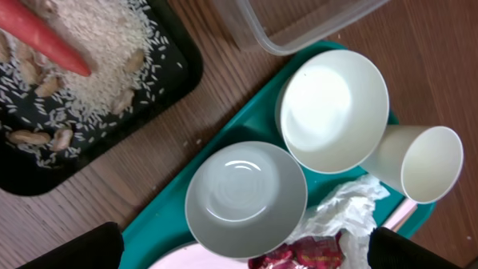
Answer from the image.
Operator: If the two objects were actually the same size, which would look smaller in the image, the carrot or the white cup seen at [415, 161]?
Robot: the white cup
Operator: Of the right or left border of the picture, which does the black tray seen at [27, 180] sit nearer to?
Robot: left
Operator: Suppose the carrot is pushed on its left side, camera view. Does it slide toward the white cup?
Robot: yes
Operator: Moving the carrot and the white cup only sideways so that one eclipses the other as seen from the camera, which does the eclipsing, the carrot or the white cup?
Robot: the carrot
